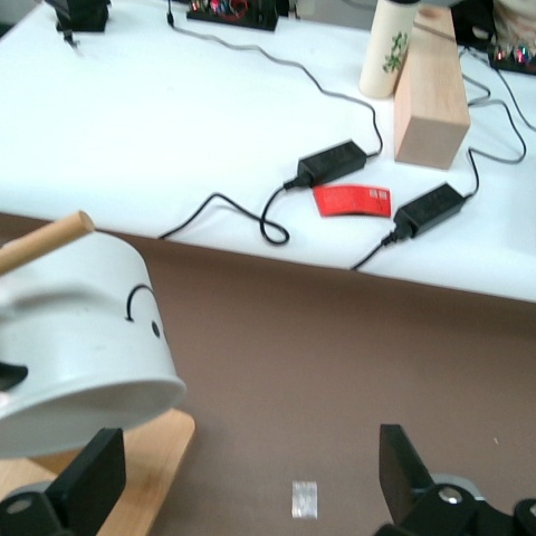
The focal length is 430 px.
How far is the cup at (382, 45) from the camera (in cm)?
77.9
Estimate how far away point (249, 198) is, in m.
0.644
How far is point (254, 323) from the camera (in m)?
0.516
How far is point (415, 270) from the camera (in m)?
0.594
